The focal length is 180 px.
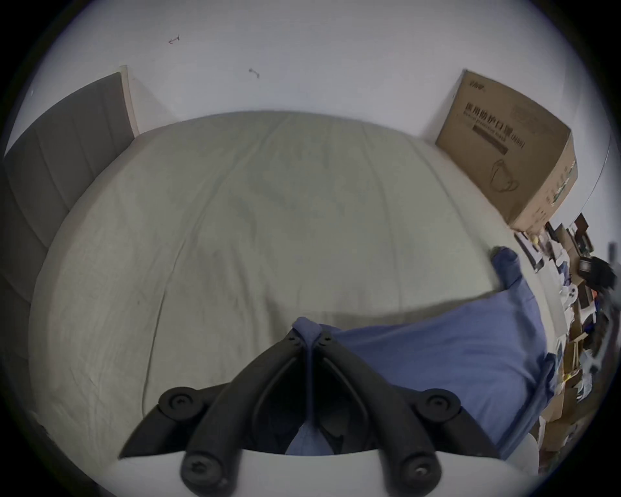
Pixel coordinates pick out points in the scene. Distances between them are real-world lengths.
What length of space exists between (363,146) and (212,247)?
455 mm

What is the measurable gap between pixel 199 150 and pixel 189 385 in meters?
0.456

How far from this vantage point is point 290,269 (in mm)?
197

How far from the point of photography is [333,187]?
295 millimetres

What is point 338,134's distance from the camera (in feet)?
1.560

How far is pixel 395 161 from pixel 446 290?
0.362 metres

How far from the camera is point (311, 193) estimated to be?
278mm

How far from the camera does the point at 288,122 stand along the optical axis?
0.497 m

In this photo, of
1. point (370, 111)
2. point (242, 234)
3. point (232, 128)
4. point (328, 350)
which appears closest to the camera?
point (328, 350)

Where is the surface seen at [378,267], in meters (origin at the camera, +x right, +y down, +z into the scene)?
(0.083, 0.022, 0.213)

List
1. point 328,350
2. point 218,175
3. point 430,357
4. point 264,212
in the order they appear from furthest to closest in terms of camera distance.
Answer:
point 218,175, point 264,212, point 430,357, point 328,350

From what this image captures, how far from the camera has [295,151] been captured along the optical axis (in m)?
0.362

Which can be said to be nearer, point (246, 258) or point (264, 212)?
point (246, 258)

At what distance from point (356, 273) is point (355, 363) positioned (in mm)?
141

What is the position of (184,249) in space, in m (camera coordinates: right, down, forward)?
(-0.154, 0.000, 0.191)

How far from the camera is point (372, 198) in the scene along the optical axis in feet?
0.969

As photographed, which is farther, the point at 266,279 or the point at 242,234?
the point at 242,234

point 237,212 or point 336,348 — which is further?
point 237,212

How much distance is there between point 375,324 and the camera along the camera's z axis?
0.172 meters

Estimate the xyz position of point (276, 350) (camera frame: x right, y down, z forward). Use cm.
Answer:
(-1.7, 5.0, 8.2)

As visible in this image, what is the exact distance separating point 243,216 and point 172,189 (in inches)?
6.62

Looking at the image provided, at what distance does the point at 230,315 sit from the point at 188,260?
86mm

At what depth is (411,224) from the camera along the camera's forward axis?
272mm
